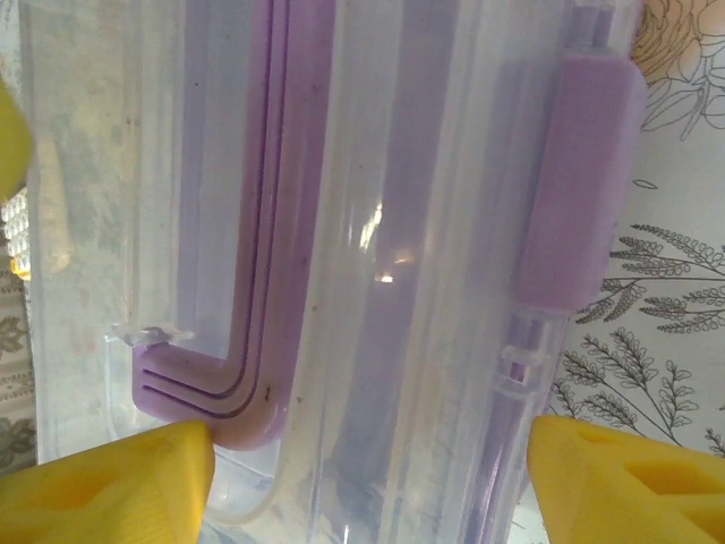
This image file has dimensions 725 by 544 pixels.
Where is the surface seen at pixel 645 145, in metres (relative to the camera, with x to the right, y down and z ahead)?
(0.092, -0.042, 0.144)

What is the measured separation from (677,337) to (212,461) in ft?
0.480

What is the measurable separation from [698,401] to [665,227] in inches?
2.29

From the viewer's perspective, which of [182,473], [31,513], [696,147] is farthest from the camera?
[696,147]

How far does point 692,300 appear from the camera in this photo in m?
0.141

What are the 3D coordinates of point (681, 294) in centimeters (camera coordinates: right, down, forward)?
(10.3, 0.7, 14.3)

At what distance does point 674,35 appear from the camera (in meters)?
0.137

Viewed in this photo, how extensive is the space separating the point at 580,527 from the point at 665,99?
13.3 cm

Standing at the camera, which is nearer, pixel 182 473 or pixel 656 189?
pixel 182 473

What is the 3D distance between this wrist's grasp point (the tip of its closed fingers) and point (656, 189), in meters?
0.124

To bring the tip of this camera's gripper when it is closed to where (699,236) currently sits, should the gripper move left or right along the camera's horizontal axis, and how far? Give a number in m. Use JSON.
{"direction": "right", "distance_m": 0.104}

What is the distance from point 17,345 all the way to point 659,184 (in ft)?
2.393

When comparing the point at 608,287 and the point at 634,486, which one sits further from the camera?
the point at 608,287

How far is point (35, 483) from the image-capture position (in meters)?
0.067

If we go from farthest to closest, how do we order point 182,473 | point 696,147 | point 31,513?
point 696,147 > point 182,473 > point 31,513

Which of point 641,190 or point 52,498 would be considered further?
point 641,190

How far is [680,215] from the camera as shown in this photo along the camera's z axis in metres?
0.141

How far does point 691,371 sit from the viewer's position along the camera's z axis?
0.143m

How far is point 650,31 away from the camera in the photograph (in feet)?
0.460

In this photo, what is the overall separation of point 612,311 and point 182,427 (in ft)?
0.467

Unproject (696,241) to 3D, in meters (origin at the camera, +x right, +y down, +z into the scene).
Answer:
(0.105, -0.009, 0.139)

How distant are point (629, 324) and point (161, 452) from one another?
0.149 m

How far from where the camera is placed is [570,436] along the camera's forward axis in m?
0.079

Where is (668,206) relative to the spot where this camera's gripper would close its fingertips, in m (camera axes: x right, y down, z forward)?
(0.098, -0.057, 0.049)

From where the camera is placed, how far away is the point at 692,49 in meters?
0.135

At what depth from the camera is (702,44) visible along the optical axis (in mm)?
133

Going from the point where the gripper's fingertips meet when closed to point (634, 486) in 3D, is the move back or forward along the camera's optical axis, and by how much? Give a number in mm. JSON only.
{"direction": "back", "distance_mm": 30}
